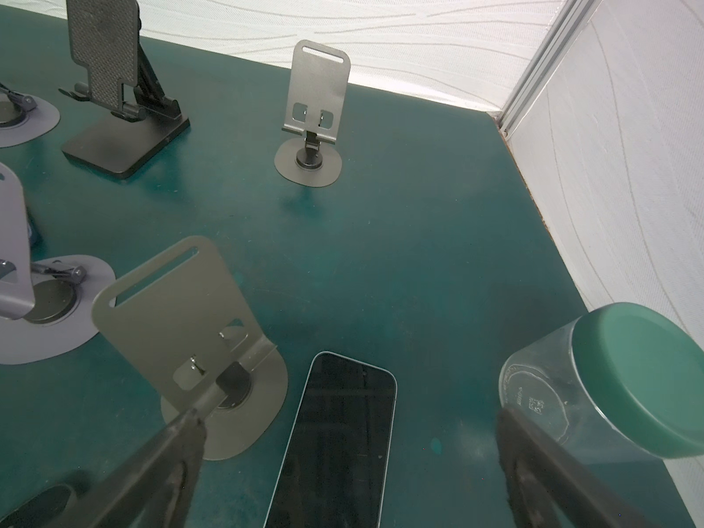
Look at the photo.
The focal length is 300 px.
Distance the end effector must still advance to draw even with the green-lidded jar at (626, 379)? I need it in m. About 0.056 m.
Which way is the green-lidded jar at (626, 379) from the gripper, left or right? Right.
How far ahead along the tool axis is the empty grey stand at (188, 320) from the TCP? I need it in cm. About 6.1 cm.
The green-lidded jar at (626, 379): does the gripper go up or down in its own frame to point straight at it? Down.
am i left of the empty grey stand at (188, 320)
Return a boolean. False
